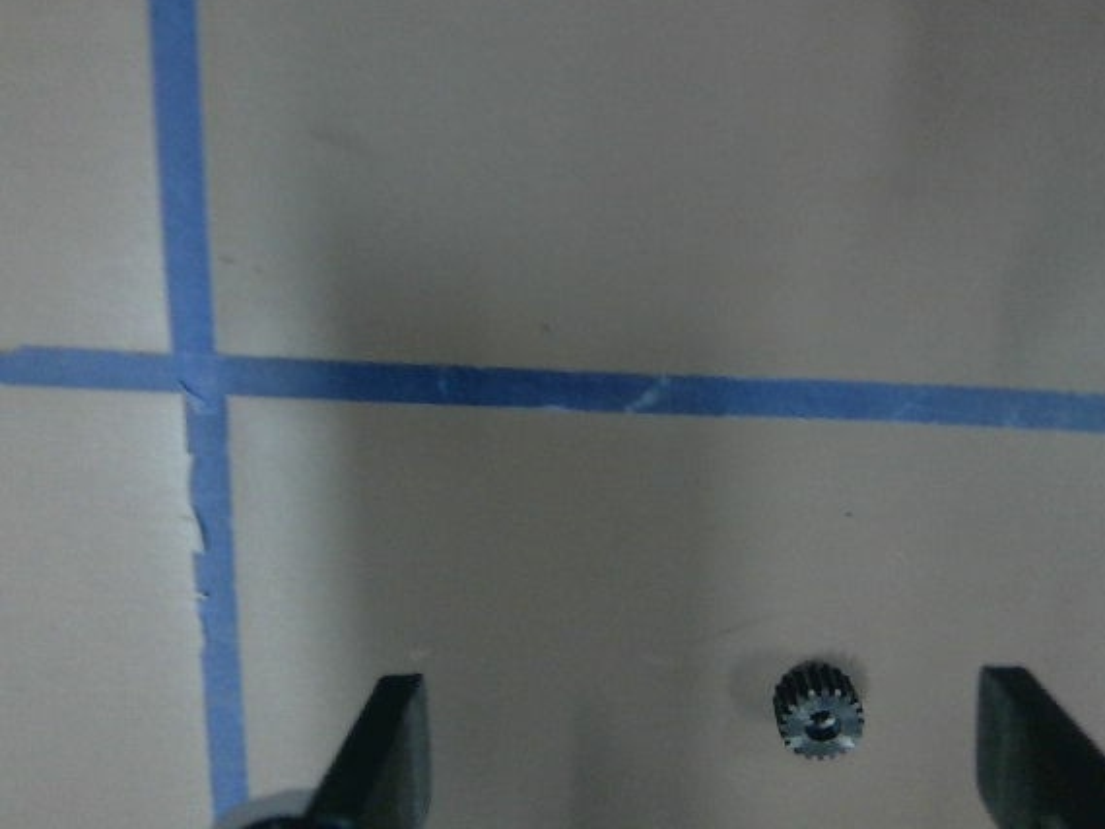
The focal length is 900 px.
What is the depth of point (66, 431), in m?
0.211
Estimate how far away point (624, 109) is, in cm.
19.3
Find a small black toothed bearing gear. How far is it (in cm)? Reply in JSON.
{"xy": [818, 707], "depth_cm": 22.7}
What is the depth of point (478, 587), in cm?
22.4
